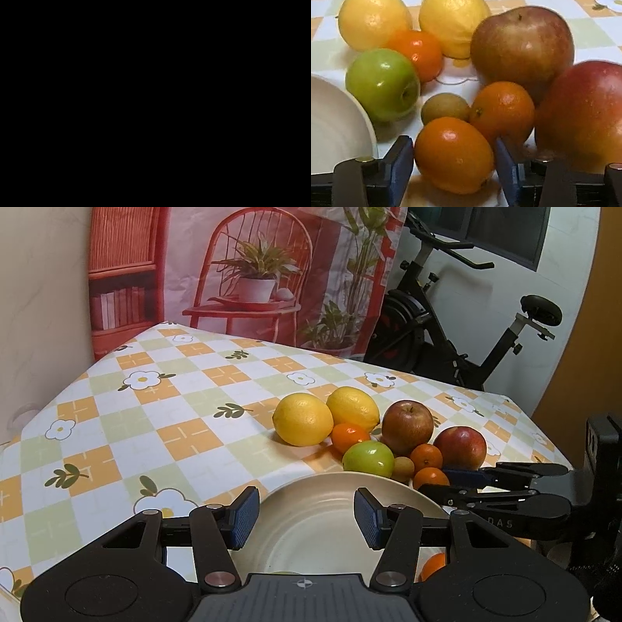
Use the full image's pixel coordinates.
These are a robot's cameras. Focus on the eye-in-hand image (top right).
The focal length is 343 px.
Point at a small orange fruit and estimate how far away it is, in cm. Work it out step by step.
Position in the image: (453, 154)
Opposite edges: (421, 128), (485, 183)
Apparent size = sqrt((485 - 421)^2 + (183 - 128)^2) = 84 px
True size ≈ 3.5 cm
Distance = focal length * true size / apparent size = 343 * 3.5 / 84 = 14.3 cm
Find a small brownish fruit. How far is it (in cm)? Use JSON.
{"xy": [444, 108], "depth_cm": 19.1}
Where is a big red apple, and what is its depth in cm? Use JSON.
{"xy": [602, 111], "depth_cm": 13.5}
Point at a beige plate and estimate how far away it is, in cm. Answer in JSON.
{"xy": [360, 111], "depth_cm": 18.1}
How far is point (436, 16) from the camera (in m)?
0.248
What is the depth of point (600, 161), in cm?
13.4
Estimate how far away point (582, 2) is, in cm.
34.5
